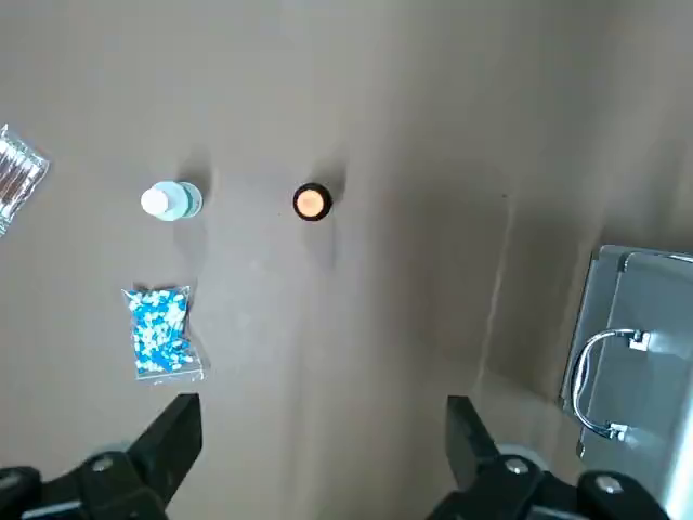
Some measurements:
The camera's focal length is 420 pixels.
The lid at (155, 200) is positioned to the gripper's left.
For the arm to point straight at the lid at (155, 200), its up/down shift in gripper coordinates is 83 millimetres up.
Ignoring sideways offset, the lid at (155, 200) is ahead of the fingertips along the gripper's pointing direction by 305 millimetres.
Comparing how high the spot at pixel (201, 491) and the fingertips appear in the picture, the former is lower.
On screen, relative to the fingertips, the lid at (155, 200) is higher.
